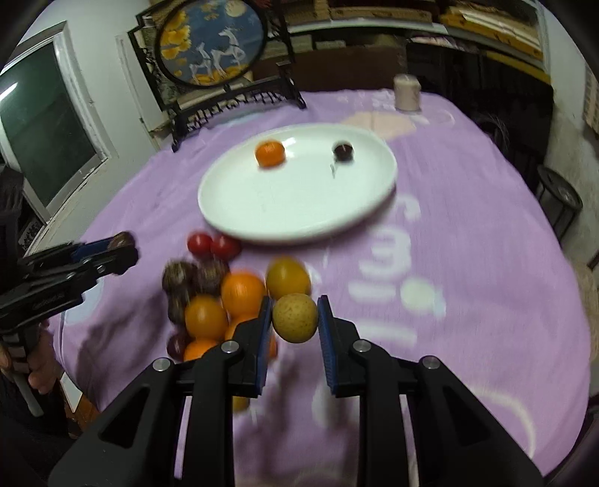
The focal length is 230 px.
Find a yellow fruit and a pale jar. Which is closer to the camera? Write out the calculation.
Yellow fruit: at (287, 277), depth ~ 17.7 cm
Pale jar: at (407, 92), depth ~ 39.7 cm
Comparison: 17.7 < 39.7
Answer: yellow fruit
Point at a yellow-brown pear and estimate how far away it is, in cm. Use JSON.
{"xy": [295, 318], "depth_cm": 10.3}
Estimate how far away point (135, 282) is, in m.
0.240
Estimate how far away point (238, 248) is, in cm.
23.4
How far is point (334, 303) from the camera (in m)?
0.185
